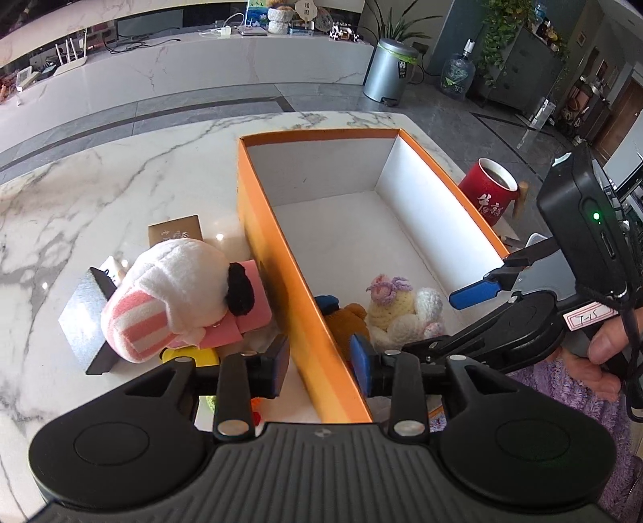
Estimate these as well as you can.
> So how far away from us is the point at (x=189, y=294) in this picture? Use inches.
7.4
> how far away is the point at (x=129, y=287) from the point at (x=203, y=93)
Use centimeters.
156.6
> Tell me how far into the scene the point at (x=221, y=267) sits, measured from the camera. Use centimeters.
21.0
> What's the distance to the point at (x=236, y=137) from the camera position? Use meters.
0.463
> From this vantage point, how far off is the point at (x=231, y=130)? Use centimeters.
47.2
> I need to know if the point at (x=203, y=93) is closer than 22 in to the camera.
nope
